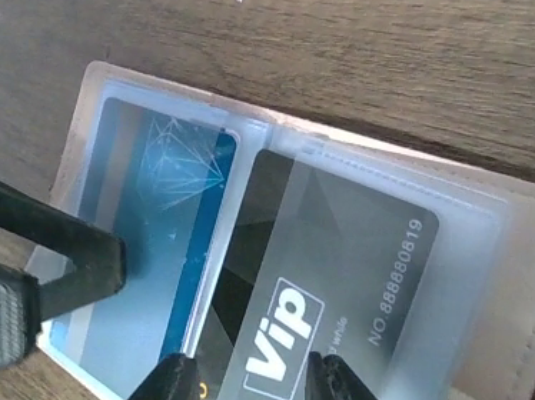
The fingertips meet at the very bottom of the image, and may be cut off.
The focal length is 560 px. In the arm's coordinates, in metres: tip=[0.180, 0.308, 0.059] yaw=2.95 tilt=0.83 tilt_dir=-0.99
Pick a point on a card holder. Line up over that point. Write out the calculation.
Card holder: pixel (477, 287)
Where the gripper would land: (348, 359)
Error right in the picture ≈ 0.028 m
Error up in the picture ≈ 0.017 m
Picture right, in the arm's axes = (cos(yaw), sin(yaw)) = (cos(2.95), sin(2.95)) = (-0.982, 0.190)
Picture up, in the arm's axes = (-sin(yaw), cos(yaw)) = (-0.190, -0.982)
Move = error right × picture right + error up × picture up = 0.028 × (-0.982, 0.190) + 0.017 × (-0.190, -0.982) = (-0.031, -0.011) m
Goal = tip + move = (0.180, 0.308) + (-0.031, -0.011) = (0.149, 0.297) m
Distance to move = √((-0.031)² + (-0.011)²) = 0.033 m
Lined up before moving (within 0.02 m)? 0.033 ≥ 0.02, so no
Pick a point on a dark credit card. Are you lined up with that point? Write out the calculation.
Dark credit card: pixel (326, 252)
Where the gripper would land: (348, 359)
Error right in the picture ≈ -0.005 m
Error up in the picture ≈ 0.024 m
Picture right, in the arm's axes = (cos(yaw), sin(yaw)) = (cos(2.95), sin(2.95)) = (-0.982, 0.190)
Picture up, in the arm's axes = (-sin(yaw), cos(yaw)) = (-0.190, -0.982)
Move = error right × picture right + error up × picture up = -0.005 × (-0.982, 0.190) + 0.024 × (-0.190, -0.982) = (0.000, -0.025) m
Goal = tip + move = (0.180, 0.308) + (0.000, -0.025) = (0.180, 0.283) m
Distance to move = √(0.000² + (-0.025)²) = 0.025 m
Lined up (within 0.02 m)? 0.025 ≥ 0.02, so no
